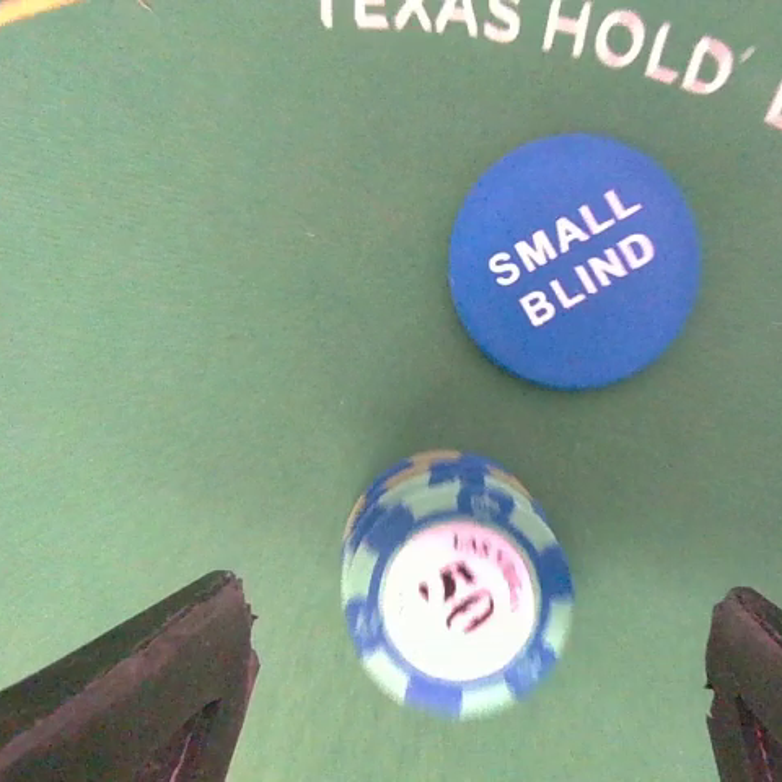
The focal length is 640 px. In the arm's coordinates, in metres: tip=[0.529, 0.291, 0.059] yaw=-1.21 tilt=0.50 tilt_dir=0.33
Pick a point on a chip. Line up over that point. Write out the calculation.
Chip: at (456, 593)
Where the gripper would land: (484, 589)
Gap right in the image ≈ -0.005 m
Gap up in the image ≈ -0.001 m
Image right, in the arm's axes = (cos(yaw), sin(yaw)) = (cos(-1.21), sin(-1.21)) = (0.353, -0.936)
Image up, in the arm's axes = (-sin(yaw), cos(yaw)) = (0.936, 0.353)
Move = gap right × image right + gap up × image up = -0.005 × (0.353, -0.936) + (-0.001) × (0.936, 0.353) = (-0.003, 0.004) m
New position = tip + move = (0.529, 0.291) + (-0.003, 0.004) = (0.526, 0.295) m
Length of the move = √((-0.003)² + 0.004²) = 0.005 m
Lined up already (within 0.02 m)? 0.005 < 0.02, so yes
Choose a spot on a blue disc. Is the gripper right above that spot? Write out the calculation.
Blue disc: at (577, 253)
Where the gripper would land: (484, 589)
Gap right in the image ≈ 0.018 m
Gap up in the image ≈ 0.061 m
Image right, in the arm's axes = (cos(yaw), sin(yaw)) = (cos(-1.21), sin(-1.21)) = (0.353, -0.936)
Image up, in the arm's axes = (-sin(yaw), cos(yaw)) = (0.936, 0.353)
Move = gap right × image right + gap up × image up = 0.018 × (0.353, -0.936) + 0.061 × (0.936, 0.353) = (0.063, 0.005) m
New position = tip + move = (0.529, 0.291) + (0.063, 0.005) = (0.592, 0.296) m
Length of the move = √(0.063² + 0.005²) = 0.063 m
Lined up (within 0.02 m)? 0.063 ≥ 0.02, so no
